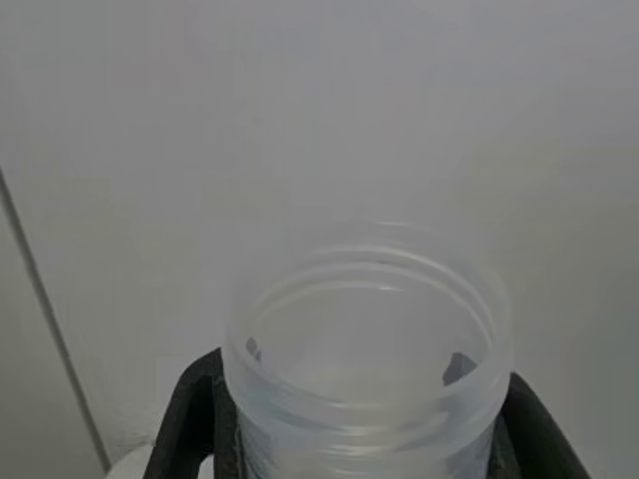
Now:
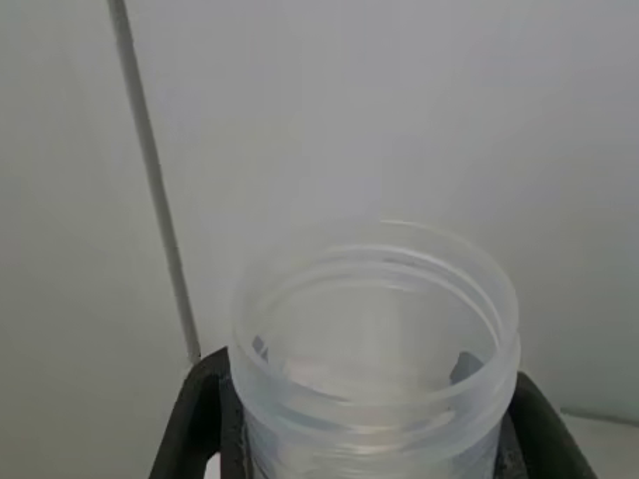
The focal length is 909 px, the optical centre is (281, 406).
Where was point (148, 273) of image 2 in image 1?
[49, 379]
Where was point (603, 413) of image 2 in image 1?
hidden
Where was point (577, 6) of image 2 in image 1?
[304, 228]
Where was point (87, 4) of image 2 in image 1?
out of view
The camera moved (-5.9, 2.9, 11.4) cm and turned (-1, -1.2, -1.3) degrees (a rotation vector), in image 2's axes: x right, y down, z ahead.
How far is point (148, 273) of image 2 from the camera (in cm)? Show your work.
Match in image 1: (49, 379)
Lens distortion: small
Corrected for the turn = (49, 379) rotated by (1, 1.2, 1.3) degrees = (70, 358)
Shift in y = 358 − 273 = 85 px
Pixels from centre = 358 − 406 = -48 px
Depth = (focal length × move down − pixels from centre × move ahead) ÷ shift = (909 × 2.9 − (-48) × 11.4) ÷ 85 = (2636.1 − (-547.2)) ÷ 85 = 3183.3 ÷ 85 = 37.5 cm
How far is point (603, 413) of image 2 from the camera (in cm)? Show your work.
Match in image 1: hidden, so can't triangulate
Depth ≈ 35.1 cm
